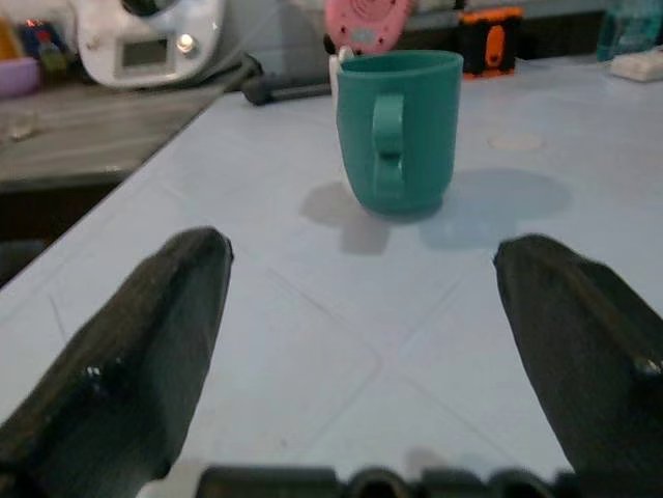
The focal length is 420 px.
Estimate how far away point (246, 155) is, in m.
0.449
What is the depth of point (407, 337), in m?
0.194
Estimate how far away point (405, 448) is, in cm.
14.8
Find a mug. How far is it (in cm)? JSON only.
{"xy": [397, 114], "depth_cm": 22.7}
